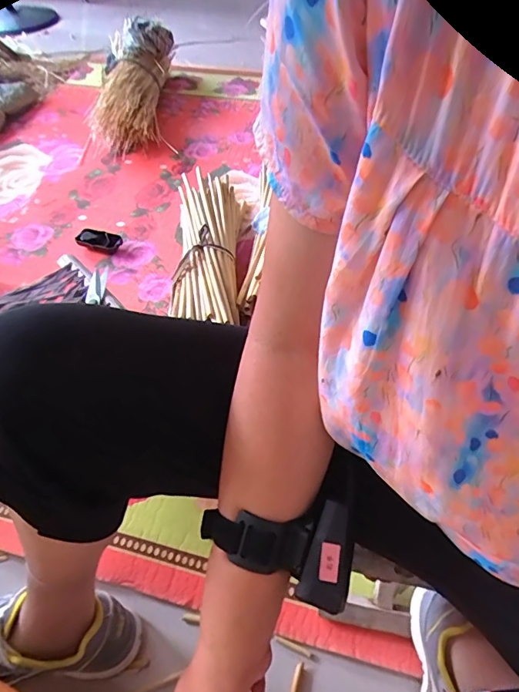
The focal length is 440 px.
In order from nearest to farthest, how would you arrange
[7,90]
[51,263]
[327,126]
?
[327,126], [51,263], [7,90]

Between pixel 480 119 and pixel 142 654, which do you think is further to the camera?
pixel 142 654

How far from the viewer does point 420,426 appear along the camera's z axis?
23.3 centimetres

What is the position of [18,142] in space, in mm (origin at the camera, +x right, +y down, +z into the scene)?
(-747, -632, 1367)

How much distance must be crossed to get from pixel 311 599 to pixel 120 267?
88.2 centimetres

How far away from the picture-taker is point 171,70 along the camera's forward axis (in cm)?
171.2

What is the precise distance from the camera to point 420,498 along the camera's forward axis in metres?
0.262

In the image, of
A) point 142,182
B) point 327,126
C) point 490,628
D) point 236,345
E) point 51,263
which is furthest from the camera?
point 142,182

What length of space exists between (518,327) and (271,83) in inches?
6.82

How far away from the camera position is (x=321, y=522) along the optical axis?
312 millimetres

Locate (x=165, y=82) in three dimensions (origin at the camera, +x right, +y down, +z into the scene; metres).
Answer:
(-0.350, -0.982, 1.646)

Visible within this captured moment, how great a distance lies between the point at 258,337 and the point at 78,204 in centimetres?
105.8

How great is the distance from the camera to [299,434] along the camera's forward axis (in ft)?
1.020

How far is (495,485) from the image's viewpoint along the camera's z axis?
25.1cm

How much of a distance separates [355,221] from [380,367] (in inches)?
3.14

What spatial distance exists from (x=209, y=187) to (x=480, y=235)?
985mm

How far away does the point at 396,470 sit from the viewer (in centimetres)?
26.5

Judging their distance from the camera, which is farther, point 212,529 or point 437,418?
point 212,529

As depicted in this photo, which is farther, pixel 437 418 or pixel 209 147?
pixel 209 147

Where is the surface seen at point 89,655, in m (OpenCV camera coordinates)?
(-0.196, 0.357, 0.509)

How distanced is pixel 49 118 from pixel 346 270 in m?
1.701

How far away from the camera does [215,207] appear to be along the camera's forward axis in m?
1.003

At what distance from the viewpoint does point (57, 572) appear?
0.450 metres
